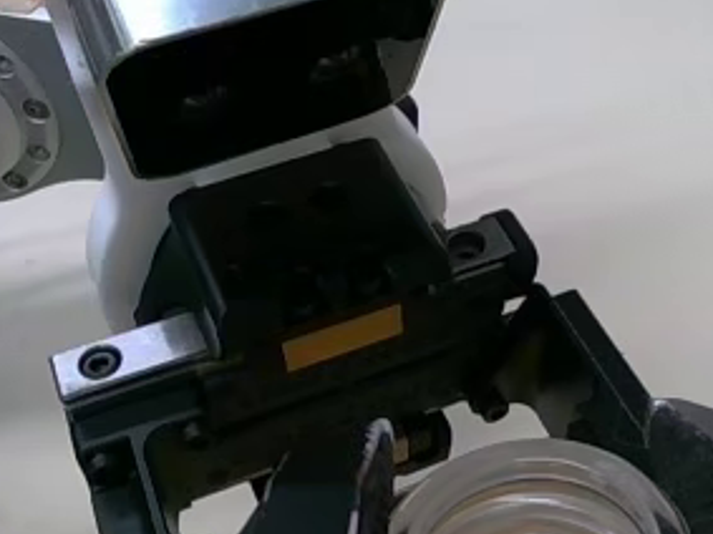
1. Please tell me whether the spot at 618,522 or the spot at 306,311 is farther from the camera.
It's the spot at 306,311.
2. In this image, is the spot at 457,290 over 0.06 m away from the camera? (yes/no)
yes
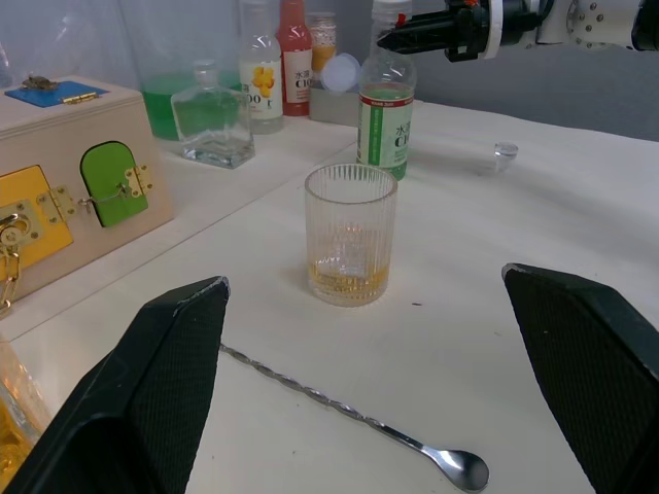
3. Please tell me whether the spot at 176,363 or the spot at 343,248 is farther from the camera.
It's the spot at 343,248.
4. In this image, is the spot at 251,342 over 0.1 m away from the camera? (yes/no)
yes
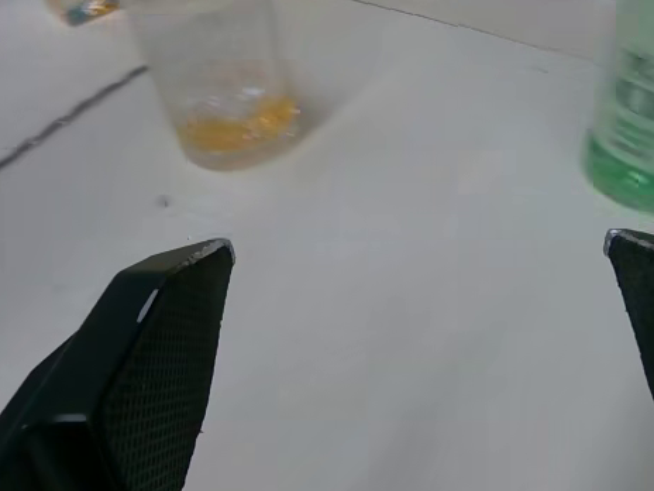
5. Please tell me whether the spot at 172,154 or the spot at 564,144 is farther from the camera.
It's the spot at 172,154.
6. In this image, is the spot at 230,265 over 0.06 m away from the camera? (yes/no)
yes
